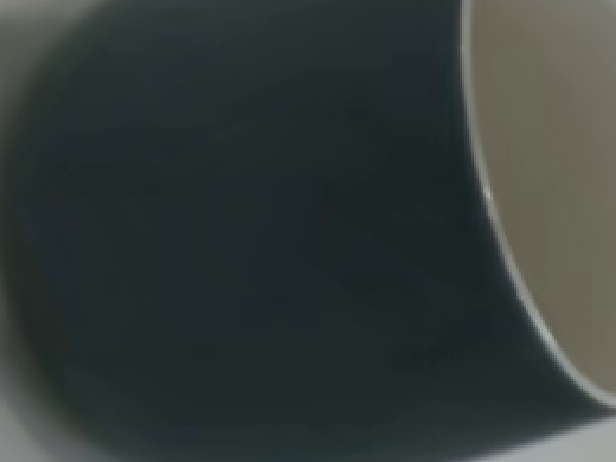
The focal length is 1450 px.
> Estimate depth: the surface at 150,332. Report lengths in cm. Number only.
22
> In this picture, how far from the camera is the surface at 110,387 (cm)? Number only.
23
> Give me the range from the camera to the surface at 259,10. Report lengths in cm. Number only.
21
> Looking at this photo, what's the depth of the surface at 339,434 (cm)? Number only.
22
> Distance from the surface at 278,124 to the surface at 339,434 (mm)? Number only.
49
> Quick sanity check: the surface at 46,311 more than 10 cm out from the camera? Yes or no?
Yes.
